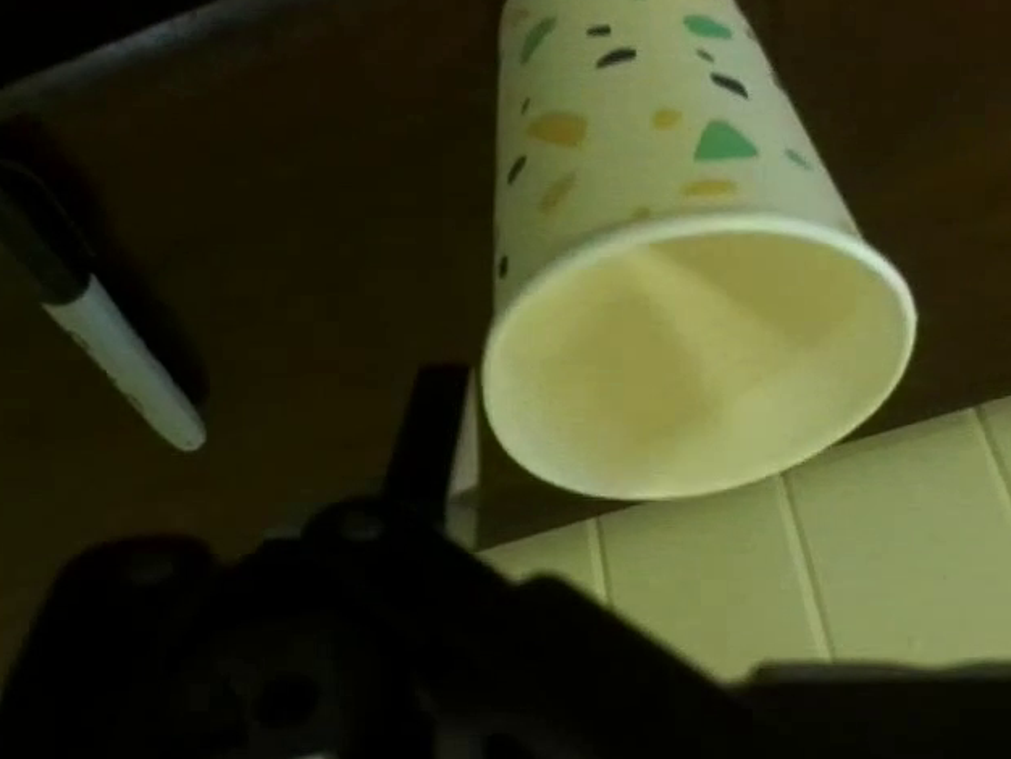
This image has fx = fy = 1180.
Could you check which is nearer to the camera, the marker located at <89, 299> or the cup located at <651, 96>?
cup

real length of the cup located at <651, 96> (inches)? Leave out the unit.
4.7

